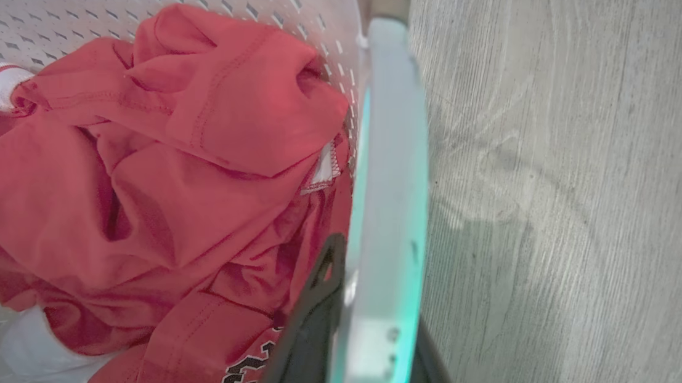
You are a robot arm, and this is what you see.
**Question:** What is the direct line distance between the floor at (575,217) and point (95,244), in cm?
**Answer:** About 29.4 centimeters apart.

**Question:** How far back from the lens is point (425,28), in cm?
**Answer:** I'd say 21.0 centimeters.

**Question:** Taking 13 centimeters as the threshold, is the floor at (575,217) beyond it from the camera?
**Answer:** yes

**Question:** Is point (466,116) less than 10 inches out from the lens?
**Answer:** yes

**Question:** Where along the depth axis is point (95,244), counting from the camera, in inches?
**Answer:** Depth: 6.2 inches.

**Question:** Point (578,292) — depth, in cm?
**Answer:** About 20.6 centimeters.

